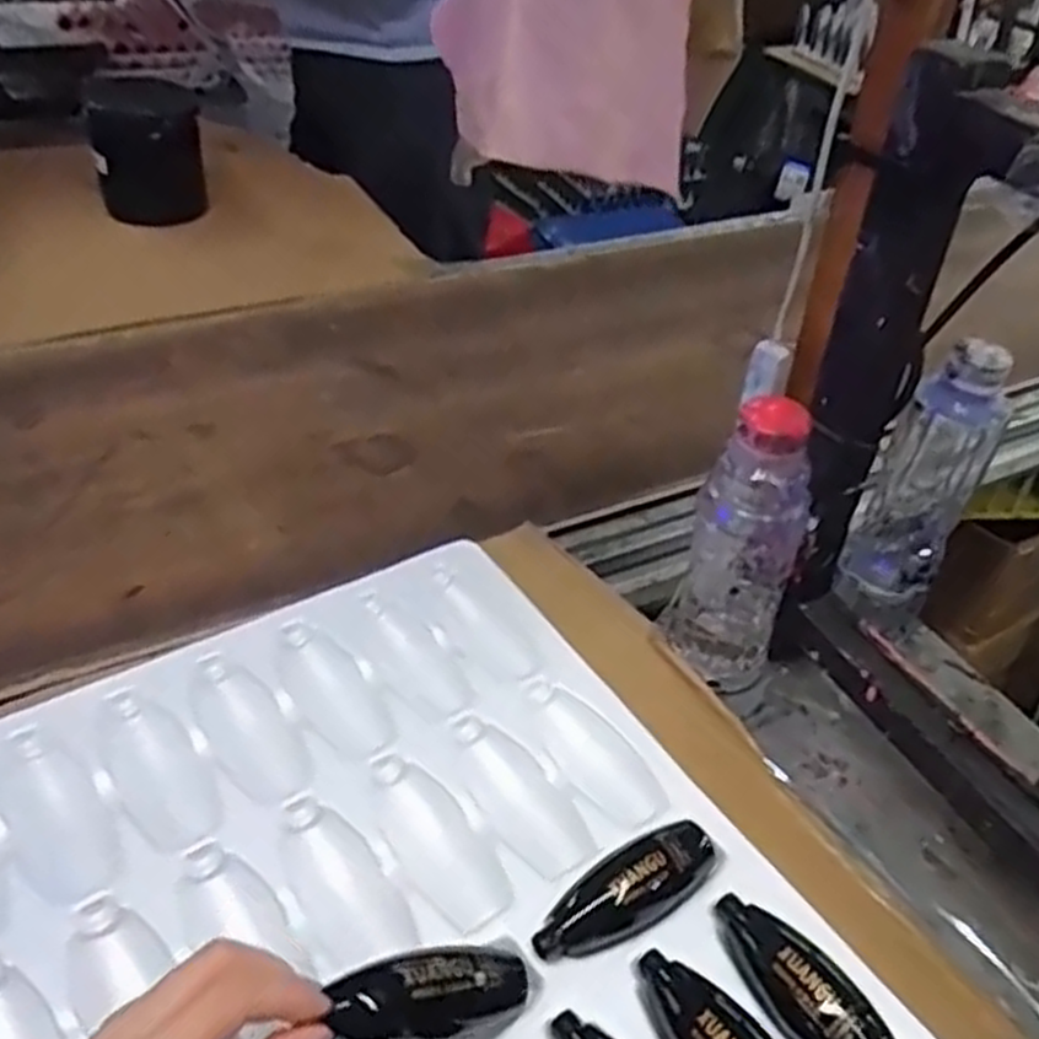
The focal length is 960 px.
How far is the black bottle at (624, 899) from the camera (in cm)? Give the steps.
Opposite edges: (536, 954), (710, 838)
True size ≈ 10.2 cm
Size in the image = √((710 - 536)² + (954 - 838)²) = 209 px
Depth = focal length · true size / size in the image = 960 · 10.2 / 209 = 46.9 cm
